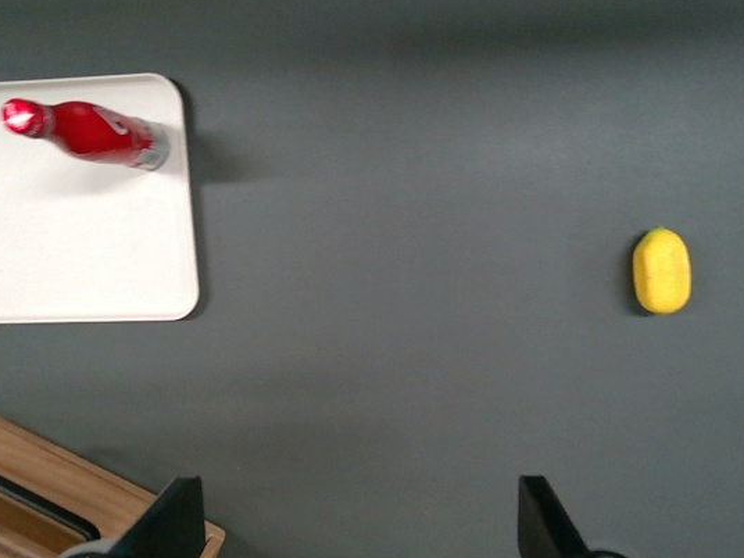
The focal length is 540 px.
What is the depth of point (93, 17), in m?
0.558
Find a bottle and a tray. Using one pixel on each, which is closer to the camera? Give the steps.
Bottle: pixel (83, 129), depth ≈ 45.0 cm
Tray: pixel (63, 247), depth ≈ 60.3 cm
Depths: 45.0 < 60.3
Answer: bottle
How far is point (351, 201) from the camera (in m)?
0.571
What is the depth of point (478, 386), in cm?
59.5
